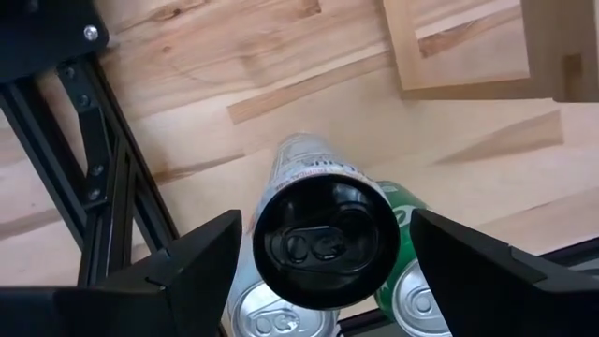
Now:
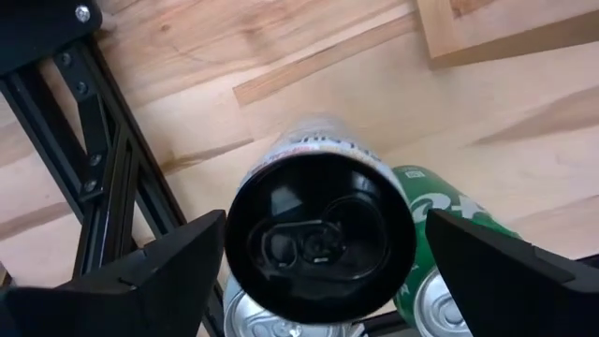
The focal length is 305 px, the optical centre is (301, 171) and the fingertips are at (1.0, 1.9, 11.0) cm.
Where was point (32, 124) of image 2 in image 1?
[26, 132]
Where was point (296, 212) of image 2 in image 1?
[308, 219]
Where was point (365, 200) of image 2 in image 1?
[363, 210]
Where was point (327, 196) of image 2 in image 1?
[333, 207]
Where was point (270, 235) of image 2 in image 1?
[288, 238]
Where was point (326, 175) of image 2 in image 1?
[333, 191]
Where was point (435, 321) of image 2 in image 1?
[408, 310]
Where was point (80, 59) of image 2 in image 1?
[84, 73]
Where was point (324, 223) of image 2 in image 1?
[331, 228]
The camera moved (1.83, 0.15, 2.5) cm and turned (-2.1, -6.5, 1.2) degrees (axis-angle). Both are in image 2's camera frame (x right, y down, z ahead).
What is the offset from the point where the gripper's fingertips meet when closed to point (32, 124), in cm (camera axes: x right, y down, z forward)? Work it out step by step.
Match in image 1: (26, 132)
Lens distortion: small
Corrected for the turn = (26, 132) rotated by (2.1, 6.5, -1.2) degrees = (81, 129)
Disparity in x = 81 − 32 = 49 px
Pixels from centre = 81 − 301 = -220 px
Depth = (focal length × move right − pixels from centre × move ahead) ÷ disparity = (305 × 1.83 − (-220) × 2.5) ÷ 49 = (558.15 − (-550)) ÷ 49 = 1108.15 ÷ 49 = 22.6 cm
Right of the camera ≈ -20.3 cm
Down from the camera ≈ -3.6 cm
Offset = (right, down, depth) − fingertips = (-20.3, -3.6, 22.6) − (1.0, 1.9, 11.0) = (-21.3, -5.5, 11.6) cm
Is that point where the fingertips would close? no
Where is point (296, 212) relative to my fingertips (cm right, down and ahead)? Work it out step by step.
Match in image 1: (308, 219)
Lens distortion: small
Corrected for the turn = (308, 219) rotated by (2.1, 6.5, -1.2) degrees = (344, 207)
Disparity in x = 344 − 296 = 48 px
Pixels from centre = 344 − 301 = 43 px
Depth = (focal length × move right − pixels from centre × move ahead) ÷ disparity = (305 × 1.83 − 43 × 2.5) ÷ 48 = (558.15 − 107.5) ÷ 48 = 450.65 ÷ 48 = 9.4 cm
Right of the camera = (x − centre x) × depth ÷ focal length = (296 − 301) × 9.4 ÷ 305 = -0.2 cm
Down from the camera = (y − centre y) × depth ÷ focal length = (212 − 171) × 9.4 ÷ 305 = 1.3 cm
Offset = (right, down, depth) − fingertips = (-0.2, 1.3, 9.4) − (1.0, 1.9, 11.0) = (-1.2, -0.6, -1.6) cm
Is that point where the fingertips would close? maybe
